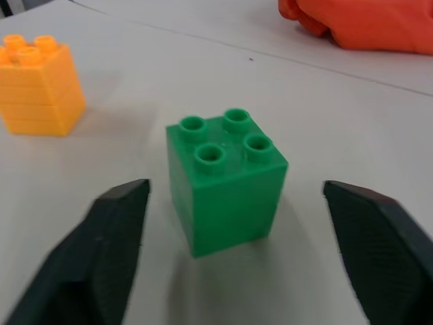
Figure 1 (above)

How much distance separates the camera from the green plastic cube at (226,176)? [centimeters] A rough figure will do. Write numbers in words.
nine centimetres

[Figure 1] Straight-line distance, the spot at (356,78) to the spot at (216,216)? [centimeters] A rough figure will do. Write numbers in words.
eighteen centimetres

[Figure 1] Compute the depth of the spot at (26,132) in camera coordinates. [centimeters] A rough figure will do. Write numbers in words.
sixteen centimetres

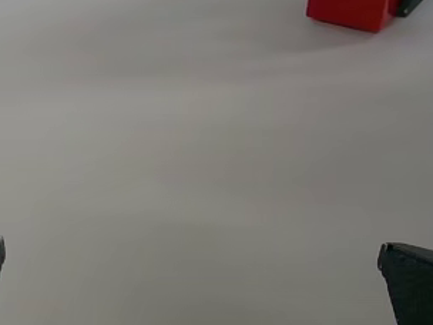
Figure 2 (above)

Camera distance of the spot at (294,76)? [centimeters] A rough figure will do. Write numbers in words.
twenty-one centimetres

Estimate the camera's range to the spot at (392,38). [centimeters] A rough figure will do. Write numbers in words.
twenty-three centimetres

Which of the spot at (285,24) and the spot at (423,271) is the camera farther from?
the spot at (285,24)

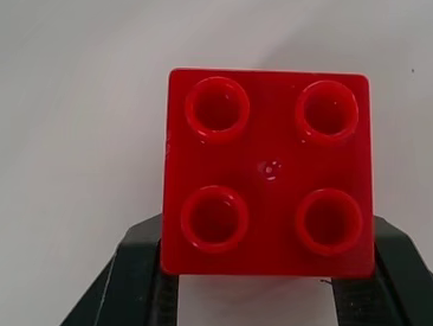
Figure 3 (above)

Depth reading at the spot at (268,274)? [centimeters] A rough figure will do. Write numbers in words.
seven centimetres

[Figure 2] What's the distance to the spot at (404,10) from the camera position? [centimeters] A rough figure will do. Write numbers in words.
twenty-five centimetres

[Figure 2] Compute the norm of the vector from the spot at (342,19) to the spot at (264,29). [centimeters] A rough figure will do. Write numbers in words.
three centimetres

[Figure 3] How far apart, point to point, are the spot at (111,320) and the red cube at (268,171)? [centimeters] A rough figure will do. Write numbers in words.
three centimetres

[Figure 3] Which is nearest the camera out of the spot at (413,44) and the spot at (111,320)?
the spot at (111,320)

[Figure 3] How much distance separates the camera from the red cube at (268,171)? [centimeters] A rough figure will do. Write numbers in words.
seven centimetres

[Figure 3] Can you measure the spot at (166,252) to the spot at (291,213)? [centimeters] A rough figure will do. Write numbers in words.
two centimetres

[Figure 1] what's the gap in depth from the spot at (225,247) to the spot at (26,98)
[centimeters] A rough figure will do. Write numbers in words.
three centimetres

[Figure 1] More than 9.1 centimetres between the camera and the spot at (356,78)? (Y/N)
Y

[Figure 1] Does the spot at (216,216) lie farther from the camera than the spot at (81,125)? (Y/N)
N

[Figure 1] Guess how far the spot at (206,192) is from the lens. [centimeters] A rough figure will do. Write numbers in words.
nine centimetres

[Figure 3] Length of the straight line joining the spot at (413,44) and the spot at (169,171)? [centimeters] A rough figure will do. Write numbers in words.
eight centimetres

